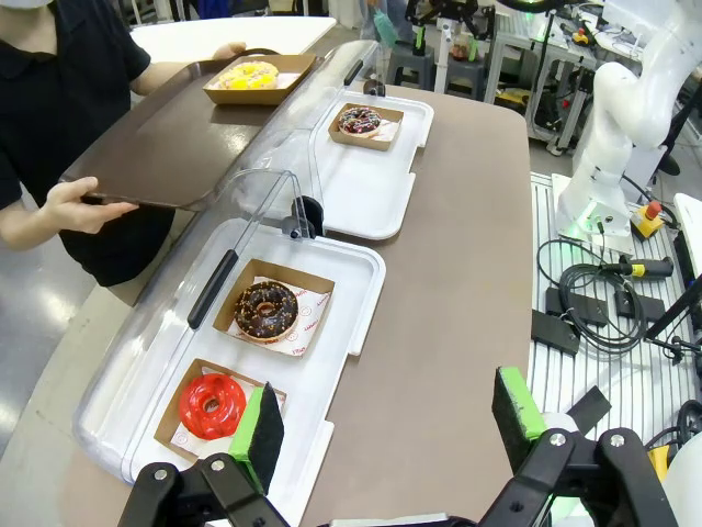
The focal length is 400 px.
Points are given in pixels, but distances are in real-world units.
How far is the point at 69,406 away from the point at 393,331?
146.7cm

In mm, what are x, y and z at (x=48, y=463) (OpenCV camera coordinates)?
(-1192, 769, 1112)

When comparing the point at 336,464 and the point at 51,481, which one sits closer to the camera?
the point at 336,464

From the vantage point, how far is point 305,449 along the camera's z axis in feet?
1.498

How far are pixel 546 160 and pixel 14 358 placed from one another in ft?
10.322

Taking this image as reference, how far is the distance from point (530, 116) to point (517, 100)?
0.748 ft

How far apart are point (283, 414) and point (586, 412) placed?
0.535 meters

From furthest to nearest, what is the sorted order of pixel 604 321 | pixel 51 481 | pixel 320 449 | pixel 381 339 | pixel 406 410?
pixel 51 481
pixel 604 321
pixel 381 339
pixel 406 410
pixel 320 449

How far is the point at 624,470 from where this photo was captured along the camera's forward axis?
0.254 feet

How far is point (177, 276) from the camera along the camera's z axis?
0.413m

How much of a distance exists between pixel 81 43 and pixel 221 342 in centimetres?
51.5

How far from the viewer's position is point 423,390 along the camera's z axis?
51.7cm

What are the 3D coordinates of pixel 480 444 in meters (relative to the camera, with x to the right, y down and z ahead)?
(0.172, 0.229, 0.470)

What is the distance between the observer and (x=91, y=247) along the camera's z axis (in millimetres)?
629

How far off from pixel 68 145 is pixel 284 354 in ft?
1.526

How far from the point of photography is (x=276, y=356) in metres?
0.538

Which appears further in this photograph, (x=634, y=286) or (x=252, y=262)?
(x=634, y=286)

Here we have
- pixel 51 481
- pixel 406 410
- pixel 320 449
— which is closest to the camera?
pixel 320 449

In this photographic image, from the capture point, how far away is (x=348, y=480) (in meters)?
0.445

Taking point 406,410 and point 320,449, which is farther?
point 406,410

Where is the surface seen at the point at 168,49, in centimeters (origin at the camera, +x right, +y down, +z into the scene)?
(-71.7, -86.5, 129.3)

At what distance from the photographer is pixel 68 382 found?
52.39 inches

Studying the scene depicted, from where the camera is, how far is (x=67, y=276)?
165.8cm
